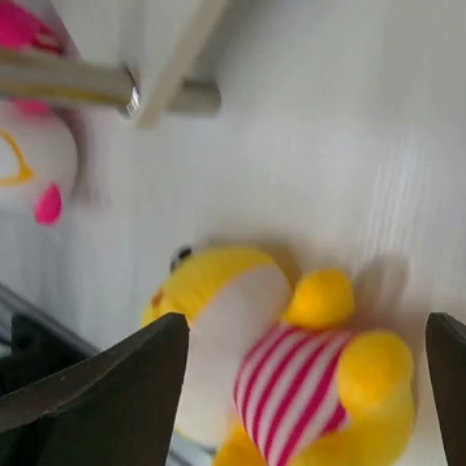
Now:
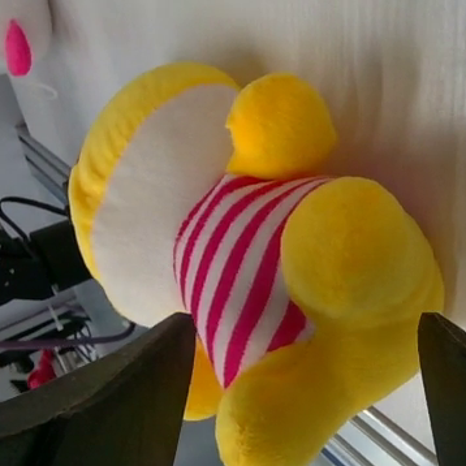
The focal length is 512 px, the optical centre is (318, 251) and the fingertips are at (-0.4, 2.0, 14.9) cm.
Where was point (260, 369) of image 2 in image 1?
[317, 446]
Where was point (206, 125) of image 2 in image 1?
[266, 290]
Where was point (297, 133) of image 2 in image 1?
[338, 303]
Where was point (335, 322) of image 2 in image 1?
[366, 417]
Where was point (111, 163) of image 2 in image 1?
[197, 307]
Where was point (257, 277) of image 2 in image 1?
[316, 389]
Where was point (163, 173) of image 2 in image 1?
[237, 318]
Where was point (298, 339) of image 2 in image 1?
[341, 429]
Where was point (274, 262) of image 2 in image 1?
[328, 380]
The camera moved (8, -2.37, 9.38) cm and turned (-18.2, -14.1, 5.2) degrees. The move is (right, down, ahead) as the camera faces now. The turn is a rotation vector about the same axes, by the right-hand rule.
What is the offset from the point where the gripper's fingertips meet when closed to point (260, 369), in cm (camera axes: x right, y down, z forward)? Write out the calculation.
Same point in image 1: (317, 446)
Lens distortion: small
Corrected for the turn = (317, 446) rotated by (18.2, 14.1, -5.2) degrees = (452, 271)
Shift in x = 452 − 260 = 192 px
Pixels from centre = 452 − 318 = 134 px
Depth = (focal length × move right − pixels from centre × move ahead) ÷ shift = (512 × 8 − 134 × 9.38) ÷ 192 = (4096 − 1256.92) ÷ 192 = 2839.08 ÷ 192 = 14.8 cm
Right of the camera = (x − centre x) × depth ÷ focal length = (260 − 318) × 14.8 ÷ 512 = -1.7 cm
Down from the camera = (y − centre y) × depth ÷ focal length = (369 − 251) × 14.8 ÷ 512 = 3.4 cm
From the fingertips = (right, down, depth) − fingertips = (-1.7, 3.4, 14.8) − (-0.4, 2.0, 14.9) = (-1.3, 1.4, -0.1) cm
Is that point where the fingertips would close? yes
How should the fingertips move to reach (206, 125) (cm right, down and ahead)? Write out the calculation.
Same point in image 1: (266, 290)
Lens distortion: small
Corrected for the turn = (266, 290) rotated by (18.2, 14.1, -5.2) degrees = (390, 123)
Shift in x = 390 − 206 = 184 px
Pixels from centre = 390 − 318 = 72 px
Depth = (focal length × move right − pixels from centre × move ahead) ÷ shift = (512 × 8 − 72 × 9.38) ÷ 184 = (4096 − 675.36) ÷ 184 = 3420.64 ÷ 184 = 18.6 cm
Right of the camera = (x − centre x) × depth ÷ focal length = (206 − 318) × 18.6 ÷ 512 = -4.1 cm
Down from the camera = (y − centre y) × depth ÷ focal length = (125 − 251) × 18.6 ÷ 512 = -4.6 cm
From the fingertips = (right, down, depth) − fingertips = (-4.1, -4.6, 18.6) − (-0.4, 2.0, 14.9) = (-3.7, -6.6, 3.7) cm
Is that point where the fingertips would close? no
